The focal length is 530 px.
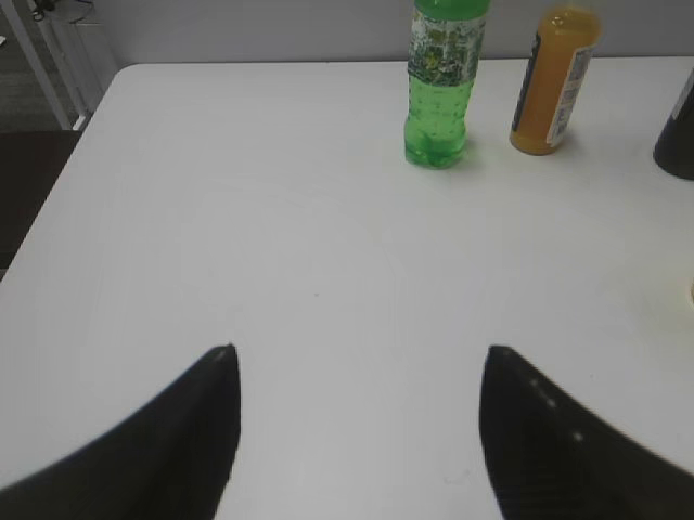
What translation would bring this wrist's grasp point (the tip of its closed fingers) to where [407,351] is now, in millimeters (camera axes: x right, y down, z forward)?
(41, 48, 278)

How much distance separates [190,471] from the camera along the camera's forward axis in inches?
3.53

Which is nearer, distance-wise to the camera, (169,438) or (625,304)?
(169,438)

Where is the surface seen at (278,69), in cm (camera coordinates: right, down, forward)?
(-9.2, -22.3, 68.0)

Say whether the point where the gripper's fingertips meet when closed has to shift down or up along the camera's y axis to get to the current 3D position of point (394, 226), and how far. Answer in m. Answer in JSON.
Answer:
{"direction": "up", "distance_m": 0.049}

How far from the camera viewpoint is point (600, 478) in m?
0.070

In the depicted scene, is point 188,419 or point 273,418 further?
point 273,418

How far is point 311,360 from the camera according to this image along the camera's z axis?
1.296 feet

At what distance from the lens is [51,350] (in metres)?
0.404

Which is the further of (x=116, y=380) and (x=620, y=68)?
(x=620, y=68)

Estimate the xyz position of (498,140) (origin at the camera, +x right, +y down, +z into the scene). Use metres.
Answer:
(0.159, -0.113, 0.574)

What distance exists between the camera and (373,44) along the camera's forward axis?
0.678 meters

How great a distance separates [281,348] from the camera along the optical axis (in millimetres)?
403

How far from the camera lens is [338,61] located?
69.2 centimetres

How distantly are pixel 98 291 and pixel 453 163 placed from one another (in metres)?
0.352

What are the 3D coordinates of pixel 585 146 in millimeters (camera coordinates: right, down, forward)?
(247, -103, 563)

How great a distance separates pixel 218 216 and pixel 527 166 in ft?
1.023

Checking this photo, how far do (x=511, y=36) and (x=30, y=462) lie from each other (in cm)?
65.6

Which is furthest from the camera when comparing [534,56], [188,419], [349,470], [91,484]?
[534,56]

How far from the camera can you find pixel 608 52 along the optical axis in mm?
678

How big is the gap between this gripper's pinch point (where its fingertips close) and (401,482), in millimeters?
247

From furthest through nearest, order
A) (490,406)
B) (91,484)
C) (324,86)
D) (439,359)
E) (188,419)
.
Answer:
(324,86) > (439,359) > (490,406) > (188,419) > (91,484)

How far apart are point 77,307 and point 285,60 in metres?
0.412

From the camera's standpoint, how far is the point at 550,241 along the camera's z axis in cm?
47.3

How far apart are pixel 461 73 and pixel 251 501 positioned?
378 millimetres

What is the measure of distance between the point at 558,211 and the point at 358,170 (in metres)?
0.197

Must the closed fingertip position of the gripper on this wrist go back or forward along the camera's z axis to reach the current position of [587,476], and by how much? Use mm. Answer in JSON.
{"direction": "back", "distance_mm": 49}
